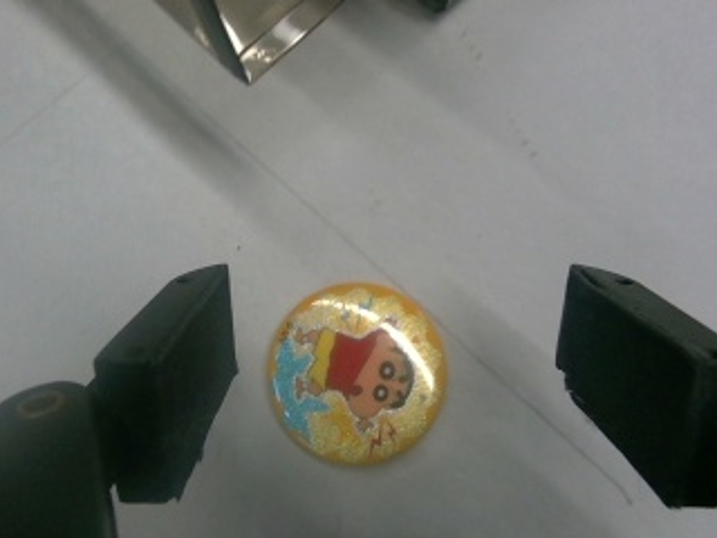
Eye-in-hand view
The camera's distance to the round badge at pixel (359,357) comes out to 4.7 inches.
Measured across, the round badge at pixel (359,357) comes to 1.7 inches.
